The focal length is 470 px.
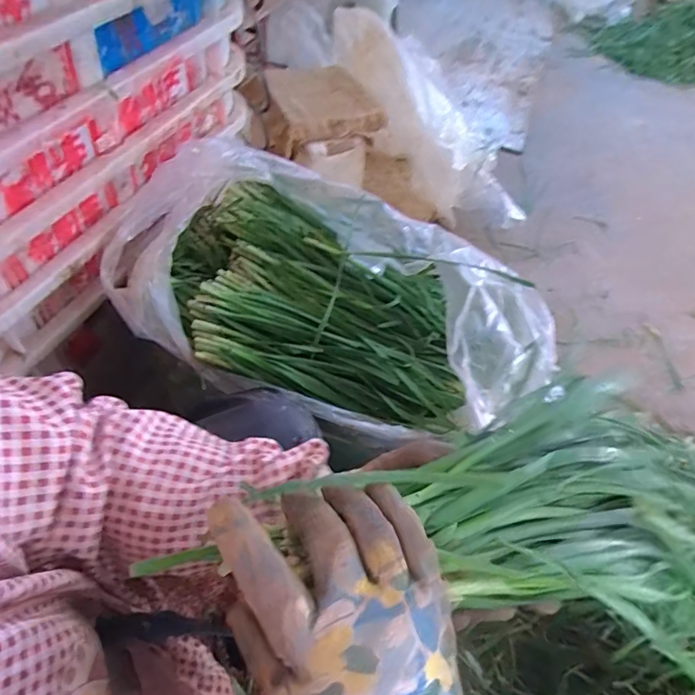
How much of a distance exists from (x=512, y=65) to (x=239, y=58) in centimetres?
163.9

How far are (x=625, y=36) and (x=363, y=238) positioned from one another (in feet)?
6.942

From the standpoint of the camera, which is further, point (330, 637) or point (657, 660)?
point (657, 660)

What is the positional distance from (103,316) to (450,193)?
96.1cm

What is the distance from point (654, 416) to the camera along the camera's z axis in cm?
107.4

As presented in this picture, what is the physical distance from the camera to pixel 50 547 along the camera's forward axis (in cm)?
27.2

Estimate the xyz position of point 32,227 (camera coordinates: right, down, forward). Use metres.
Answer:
(-0.328, -0.125, 0.491)

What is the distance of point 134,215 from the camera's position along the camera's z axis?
62.4cm

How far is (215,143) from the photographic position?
63.2 centimetres

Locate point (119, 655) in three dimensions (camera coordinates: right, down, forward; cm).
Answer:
(-16.1, 21.7, 33.3)

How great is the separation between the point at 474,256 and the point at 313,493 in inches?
21.19

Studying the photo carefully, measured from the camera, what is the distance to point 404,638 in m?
0.211

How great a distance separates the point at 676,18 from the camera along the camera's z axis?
6.620 feet

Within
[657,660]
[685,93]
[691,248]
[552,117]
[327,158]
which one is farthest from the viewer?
[685,93]

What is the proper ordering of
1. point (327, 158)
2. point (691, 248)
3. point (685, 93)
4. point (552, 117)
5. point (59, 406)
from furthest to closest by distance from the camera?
point (685, 93), point (552, 117), point (691, 248), point (327, 158), point (59, 406)

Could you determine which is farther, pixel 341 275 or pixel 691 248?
pixel 691 248

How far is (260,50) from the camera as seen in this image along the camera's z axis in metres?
1.493

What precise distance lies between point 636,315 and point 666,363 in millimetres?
158

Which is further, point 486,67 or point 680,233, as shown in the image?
point 486,67

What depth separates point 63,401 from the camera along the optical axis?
290mm

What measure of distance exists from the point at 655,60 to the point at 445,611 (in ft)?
8.593

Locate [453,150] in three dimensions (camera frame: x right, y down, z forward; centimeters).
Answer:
(27.5, -51.0, 122.4)

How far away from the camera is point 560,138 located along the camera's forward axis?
1.714 meters
